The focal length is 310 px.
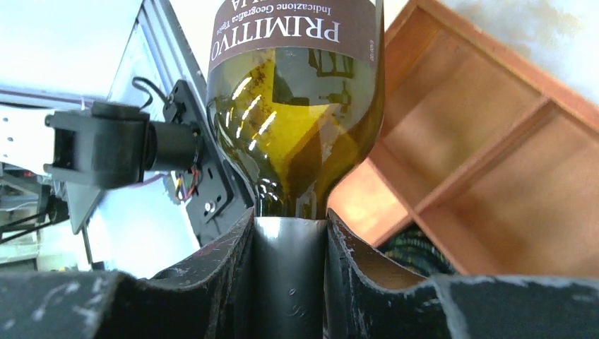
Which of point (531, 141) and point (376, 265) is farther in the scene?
point (531, 141)

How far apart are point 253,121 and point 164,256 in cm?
44.8

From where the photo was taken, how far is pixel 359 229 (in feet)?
0.80

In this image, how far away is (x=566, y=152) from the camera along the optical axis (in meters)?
0.16

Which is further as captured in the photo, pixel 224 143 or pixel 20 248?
pixel 20 248

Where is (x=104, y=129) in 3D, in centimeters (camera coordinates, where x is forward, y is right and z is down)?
(28.8, -18.6, -4.0)

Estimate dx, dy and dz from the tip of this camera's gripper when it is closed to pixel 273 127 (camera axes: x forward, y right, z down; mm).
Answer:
(-47, -5, -35)

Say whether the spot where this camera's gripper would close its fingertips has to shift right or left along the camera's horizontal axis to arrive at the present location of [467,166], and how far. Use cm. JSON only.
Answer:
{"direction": "right", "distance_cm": 8.8}

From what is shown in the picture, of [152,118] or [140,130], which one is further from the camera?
[152,118]

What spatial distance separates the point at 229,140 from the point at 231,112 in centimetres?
1.0

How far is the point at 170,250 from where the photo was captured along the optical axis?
0.46 meters

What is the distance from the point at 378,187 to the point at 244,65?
0.16 metres

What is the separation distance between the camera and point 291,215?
0.11 m

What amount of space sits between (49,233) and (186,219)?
210.74 inches

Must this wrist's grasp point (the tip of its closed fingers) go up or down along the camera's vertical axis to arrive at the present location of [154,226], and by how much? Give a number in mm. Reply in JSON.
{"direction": "down", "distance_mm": 70}

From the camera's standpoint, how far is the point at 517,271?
174 millimetres

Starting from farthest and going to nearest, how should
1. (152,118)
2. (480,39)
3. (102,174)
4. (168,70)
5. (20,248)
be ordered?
(20,248), (152,118), (168,70), (102,174), (480,39)

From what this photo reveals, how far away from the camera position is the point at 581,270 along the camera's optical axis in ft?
0.51

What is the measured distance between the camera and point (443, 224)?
179mm

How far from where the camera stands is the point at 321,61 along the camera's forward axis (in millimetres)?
101

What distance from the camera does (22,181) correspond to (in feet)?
9.13

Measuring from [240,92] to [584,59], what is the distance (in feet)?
0.59

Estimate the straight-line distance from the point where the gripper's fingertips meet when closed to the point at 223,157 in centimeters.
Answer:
24.7

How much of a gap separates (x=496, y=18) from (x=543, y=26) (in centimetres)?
2.6

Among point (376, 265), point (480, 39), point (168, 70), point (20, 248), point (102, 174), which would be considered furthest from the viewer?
point (20, 248)

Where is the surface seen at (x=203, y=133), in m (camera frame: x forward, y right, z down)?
(0.391, -0.123, -0.048)

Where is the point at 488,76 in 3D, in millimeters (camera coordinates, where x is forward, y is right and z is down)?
(183, 114, -57)
